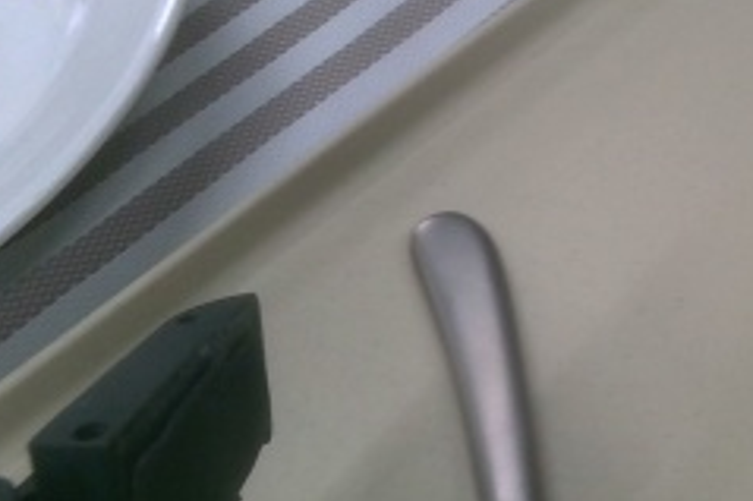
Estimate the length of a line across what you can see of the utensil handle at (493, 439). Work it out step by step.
Real size ≈ 1.4 cm
Edges: (466, 446), (534, 430)
Size in the image = √((534 − 466)² + (446 − 430)²) = 70 px
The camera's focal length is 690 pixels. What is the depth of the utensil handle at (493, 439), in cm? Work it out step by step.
Depth = focal length × real size / size in the image = 690 × 1.4 / 70 = 13.8 cm
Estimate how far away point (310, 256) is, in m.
0.156
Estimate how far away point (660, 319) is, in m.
0.147
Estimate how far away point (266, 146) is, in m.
0.175
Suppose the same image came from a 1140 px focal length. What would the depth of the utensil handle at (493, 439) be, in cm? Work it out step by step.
Depth = focal length × real size / size in the image = 1140 × 1.4 / 70 = 22.8 cm
